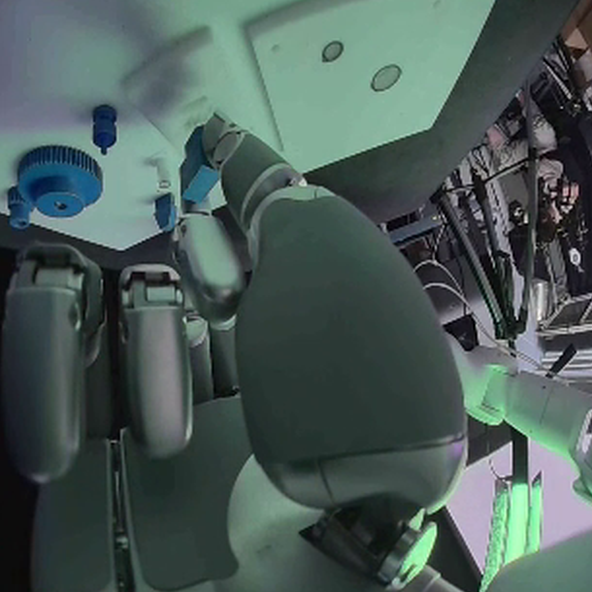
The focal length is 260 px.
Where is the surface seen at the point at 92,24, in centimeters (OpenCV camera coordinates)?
(-8.1, -8.7, 5.9)

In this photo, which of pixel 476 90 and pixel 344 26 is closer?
pixel 344 26

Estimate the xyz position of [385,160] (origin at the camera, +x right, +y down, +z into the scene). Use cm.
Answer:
(11.4, -13.0, 29.7)

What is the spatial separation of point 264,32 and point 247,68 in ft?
0.085

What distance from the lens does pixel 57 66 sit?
6.5 cm

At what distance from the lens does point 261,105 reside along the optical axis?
0.474ft

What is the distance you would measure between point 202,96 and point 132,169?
84 mm

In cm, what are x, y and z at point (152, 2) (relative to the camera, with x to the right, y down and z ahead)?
(-5.5, -9.4, 6.6)

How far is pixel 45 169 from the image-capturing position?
0.101 m

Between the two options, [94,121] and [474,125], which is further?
[474,125]

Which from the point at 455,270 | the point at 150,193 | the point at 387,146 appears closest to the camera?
the point at 150,193

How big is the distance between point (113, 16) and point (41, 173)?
99 millimetres

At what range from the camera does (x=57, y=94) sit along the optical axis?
7.6cm

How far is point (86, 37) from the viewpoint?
63 millimetres

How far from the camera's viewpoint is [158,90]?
10.0 cm

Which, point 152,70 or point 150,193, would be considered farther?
point 150,193

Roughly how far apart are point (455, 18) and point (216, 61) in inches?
5.79

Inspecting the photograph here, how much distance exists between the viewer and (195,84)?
0.107 meters

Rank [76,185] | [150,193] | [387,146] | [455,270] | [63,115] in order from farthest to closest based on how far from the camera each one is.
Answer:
[455,270] > [387,146] > [150,193] > [76,185] > [63,115]

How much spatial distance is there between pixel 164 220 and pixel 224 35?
0.145 metres

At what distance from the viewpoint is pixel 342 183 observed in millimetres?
322

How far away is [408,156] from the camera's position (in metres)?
0.305

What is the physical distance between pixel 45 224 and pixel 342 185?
1.129ft
